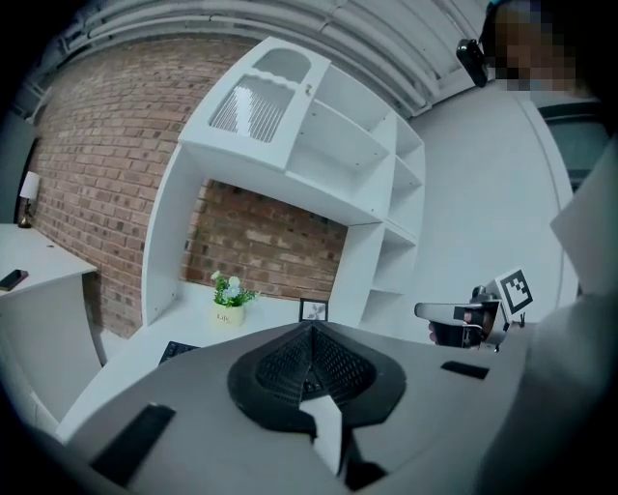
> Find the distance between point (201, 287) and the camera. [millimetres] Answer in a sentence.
Measured from the camera, point (201, 287) is 493 millimetres away.
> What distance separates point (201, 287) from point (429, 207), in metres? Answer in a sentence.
distance from point (201, 287) to point (429, 207) is roughly 1.42 metres
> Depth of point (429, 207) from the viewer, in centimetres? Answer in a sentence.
The camera is separated from point (429, 207) by 86 centimetres.
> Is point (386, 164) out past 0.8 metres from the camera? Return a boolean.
False
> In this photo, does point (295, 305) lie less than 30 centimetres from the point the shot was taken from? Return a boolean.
False
